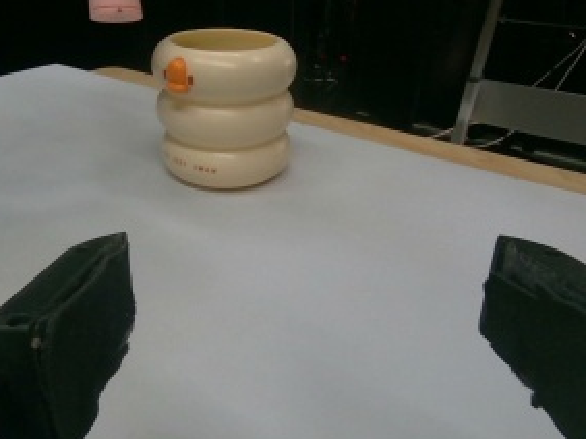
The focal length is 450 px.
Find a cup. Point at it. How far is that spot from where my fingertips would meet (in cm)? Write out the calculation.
Where the fingertips would meet: at (297, 261), depth: about 11.2 cm
Cup: at (224, 106), depth: about 30.2 cm
Ahead = object depth - fingertip depth = 30.2 - 11.2 = 19.0 cm
Right of the fingertips: about -3.4 cm
Down from the fingertips: about -9.3 cm
Distance = sqrt(ahead^2 + right^2 + down^2) = sqrt(19.0^2 + (-3.4)^2 + (-9.3)^2) = 21.4 cm
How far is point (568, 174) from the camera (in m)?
0.427
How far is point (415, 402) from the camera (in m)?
0.191
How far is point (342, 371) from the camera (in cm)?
20.3
